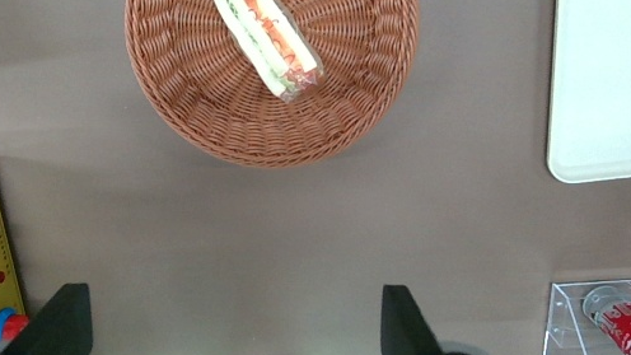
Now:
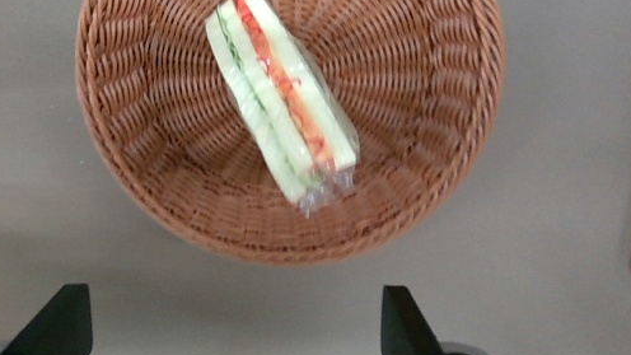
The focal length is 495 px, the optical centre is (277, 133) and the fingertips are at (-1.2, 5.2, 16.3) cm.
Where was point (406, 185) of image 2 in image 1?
[362, 101]
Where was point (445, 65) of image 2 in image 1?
[382, 13]
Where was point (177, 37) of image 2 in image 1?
[192, 6]
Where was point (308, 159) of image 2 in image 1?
[285, 67]
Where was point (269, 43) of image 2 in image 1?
out of view
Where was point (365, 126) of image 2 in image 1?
[330, 63]
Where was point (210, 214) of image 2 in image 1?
[223, 133]
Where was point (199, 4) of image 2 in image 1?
out of view
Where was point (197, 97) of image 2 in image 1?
[209, 49]
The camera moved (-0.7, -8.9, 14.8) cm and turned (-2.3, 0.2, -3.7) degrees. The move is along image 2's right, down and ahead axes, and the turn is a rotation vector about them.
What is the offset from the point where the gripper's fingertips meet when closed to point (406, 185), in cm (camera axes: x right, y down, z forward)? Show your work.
In image 1: (362, 101)
Lens distortion: small
Without the rotation = (362, 101) rotated by (2.3, -0.2, 3.7) degrees = (363, 87)
Disparity in y = 87 − 185 = -98 px
Pixels from centre = 87 − 133 = -46 px
Depth = (focal length × move down − pixels from centre × move ahead) / disparity = (495 × (-8.9) − (-46) × 14.8) / (-98) = (-4405.5 − (-680.8)) / (-98) = -3724.7 / (-98) = 38.0 cm
Right of the camera = (x − centre x) × depth / focal length = (406 − 277) × 38.0 / 495 = 9.9 cm
Down from the camera = (y − centre y) × depth / focal length = (185 − 133) × 38.0 / 495 = 4.0 cm
From the fingertips = (right, down, depth) − fingertips = (9.9, 4.0, 38.0) − (-1.2, 5.2, 16.3) = (11.1, -1.2, 21.7) cm
If I closed now, would that point be between the fingertips? no
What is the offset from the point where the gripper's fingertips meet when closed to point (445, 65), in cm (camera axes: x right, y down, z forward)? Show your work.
In image 1: (382, 13)
Lens distortion: small
Without the rotation = (382, 13) rotated by (2.3, -0.2, 3.7) degrees = (390, -1)
Disparity in y = -1 − 65 = -66 px
Pixels from centre = -1 − 133 = -134 px
Depth = (focal length × move down − pixels from centre × move ahead) / disparity = (495 × (-8.9) − (-134) × 14.8) / (-66) = (-4405.5 − (-1983.2)) / (-66) = -2422.3 / (-66) = 36.7 cm
Right of the camera = (x − centre x) × depth / focal length = (445 − 277) × 36.7 / 495 = 12.5 cm
Down from the camera = (y − centre y) × depth / focal length = (65 − 133) × 36.7 / 495 = -5.0 cm
From the fingertips = (right, down, depth) − fingertips = (12.5, -5.0, 36.7) − (-1.2, 5.2, 16.3) = (13.7, -10.2, 20.4) cm
If I closed now, would that point be between the fingertips? no
